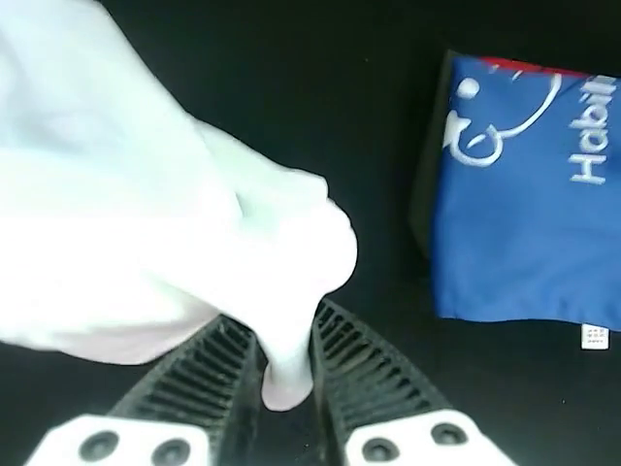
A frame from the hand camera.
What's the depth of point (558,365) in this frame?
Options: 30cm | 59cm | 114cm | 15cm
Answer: 30cm
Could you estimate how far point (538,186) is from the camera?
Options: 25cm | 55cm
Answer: 25cm
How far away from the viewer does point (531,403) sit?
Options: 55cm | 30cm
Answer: 30cm
